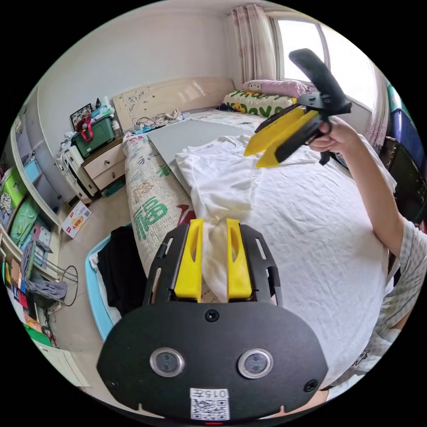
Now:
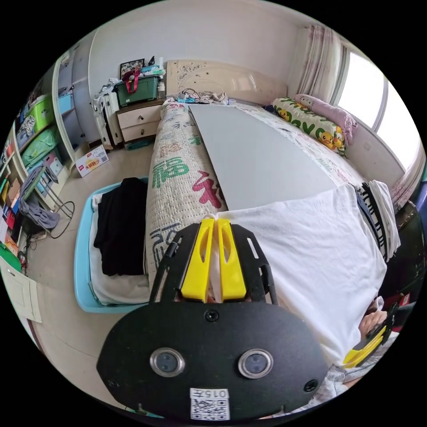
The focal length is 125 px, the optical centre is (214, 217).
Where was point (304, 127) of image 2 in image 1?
[261, 112]
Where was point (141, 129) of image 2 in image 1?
[111, 172]
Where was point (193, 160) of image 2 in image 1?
[168, 195]
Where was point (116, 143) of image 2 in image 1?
[92, 194]
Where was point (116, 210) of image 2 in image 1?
[116, 266]
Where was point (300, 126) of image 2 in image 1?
[257, 113]
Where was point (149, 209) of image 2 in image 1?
[145, 264]
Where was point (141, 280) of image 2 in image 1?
hidden
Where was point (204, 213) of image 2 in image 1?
hidden
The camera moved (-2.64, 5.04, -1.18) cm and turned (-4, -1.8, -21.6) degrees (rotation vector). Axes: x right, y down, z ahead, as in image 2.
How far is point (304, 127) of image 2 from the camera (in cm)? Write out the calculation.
Same point in image 1: (261, 112)
Lens distortion: too large to triangulate
Estimated depth ≈ 121.9 cm
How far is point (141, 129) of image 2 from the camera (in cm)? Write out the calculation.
Same point in image 1: (111, 172)
Lens distortion: too large to triangulate
Estimated depth ≈ 141.5 cm
